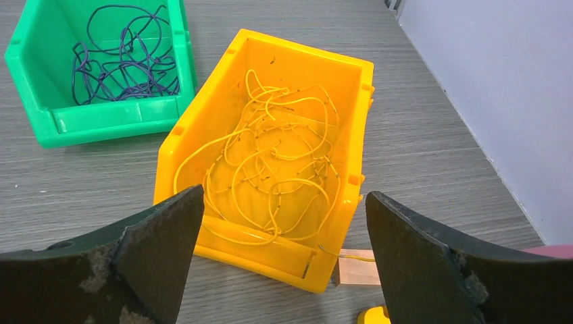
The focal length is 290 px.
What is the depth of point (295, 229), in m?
0.235
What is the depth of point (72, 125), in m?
0.225
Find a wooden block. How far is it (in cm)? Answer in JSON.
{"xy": [355, 271], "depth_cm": 21.1}
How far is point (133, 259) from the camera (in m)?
0.083
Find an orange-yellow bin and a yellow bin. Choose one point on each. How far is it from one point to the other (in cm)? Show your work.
Orange-yellow bin: at (291, 65), depth ~ 25.6 cm
Yellow bin: at (263, 143), depth ~ 27.9 cm
Offset in the image plane ~ 7.1 cm
Depth offset = 27.9 - 25.6 = 2.3 cm
Total distance = sqrt(offset in the image plane**2 + depth offset**2) = sqrt(7.1**2 + 2.3**2) = 7.5 cm
